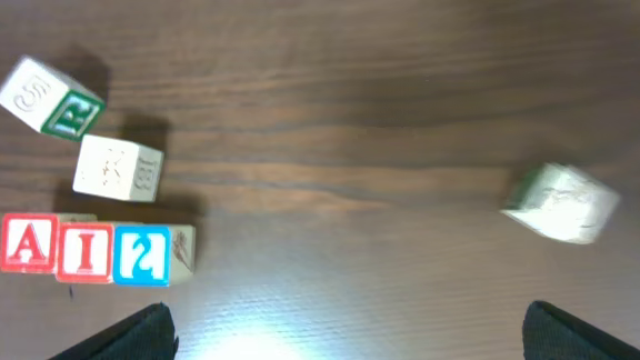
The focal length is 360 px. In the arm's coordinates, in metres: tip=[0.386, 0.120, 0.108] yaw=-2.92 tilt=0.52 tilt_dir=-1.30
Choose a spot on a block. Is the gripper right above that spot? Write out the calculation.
Block: pixel (118, 170)
Going straight down, the gripper lands at: (349, 275)
Gap right in the picture ≈ -0.118 m
Gap up in the picture ≈ 0.056 m
Picture right, in the arm's axes = (cos(yaw), sin(yaw)) = (cos(-2.92), sin(-2.92)) = (-0.976, -0.220)
Picture up, in the arm's axes = (-sin(yaw), cos(yaw)) = (0.220, -0.976)
Move = gap right · picture right + gap up · picture up = -0.118 · (-0.976, -0.220) + 0.056 · (0.220, -0.976) = (0.127, -0.029) m
New position = tip + move = (0.386, 0.120) + (0.127, -0.029) = (0.513, 0.091) m
Length of the move = √(0.127² + (-0.029)²) = 0.130 m
Lined up (within 0.02 m)? 0.130 ≥ 0.02, so no
